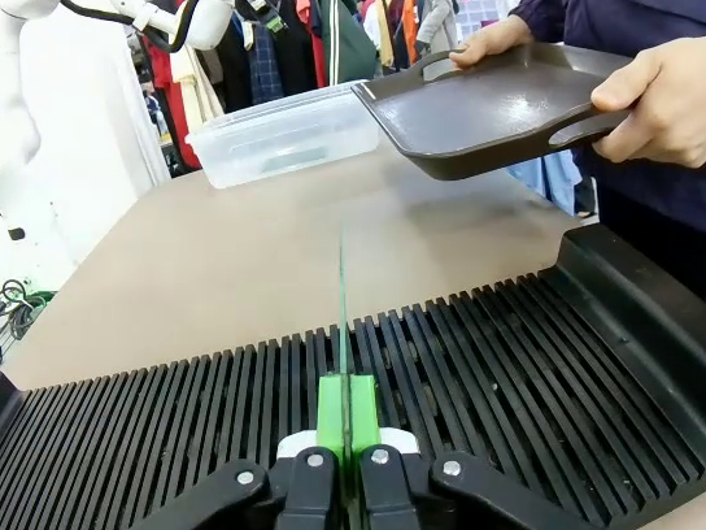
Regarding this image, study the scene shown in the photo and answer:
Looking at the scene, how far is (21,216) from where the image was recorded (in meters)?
0.785

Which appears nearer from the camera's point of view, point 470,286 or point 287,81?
point 470,286

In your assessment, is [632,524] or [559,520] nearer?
[559,520]

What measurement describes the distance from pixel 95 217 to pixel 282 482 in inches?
81.85

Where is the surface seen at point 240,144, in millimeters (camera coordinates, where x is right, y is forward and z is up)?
(-176, 709, 190)

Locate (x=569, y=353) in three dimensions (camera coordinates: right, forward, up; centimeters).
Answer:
(11.5, 22.8, -4.7)

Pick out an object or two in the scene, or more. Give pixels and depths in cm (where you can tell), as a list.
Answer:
- rack (536, 355): 23.4 cm
- tray (496, 101)

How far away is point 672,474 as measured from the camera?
0.476ft

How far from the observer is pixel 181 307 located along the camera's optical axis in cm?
41.4

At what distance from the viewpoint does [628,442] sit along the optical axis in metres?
0.169

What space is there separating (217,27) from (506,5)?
5.660 feet

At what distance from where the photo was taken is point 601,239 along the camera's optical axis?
27.1 centimetres

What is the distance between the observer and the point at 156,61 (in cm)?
181.4

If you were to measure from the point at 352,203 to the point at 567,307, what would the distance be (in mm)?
338

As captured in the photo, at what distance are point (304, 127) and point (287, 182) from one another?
91mm

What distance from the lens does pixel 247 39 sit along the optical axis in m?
1.704

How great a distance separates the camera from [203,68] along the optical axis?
1.773 m
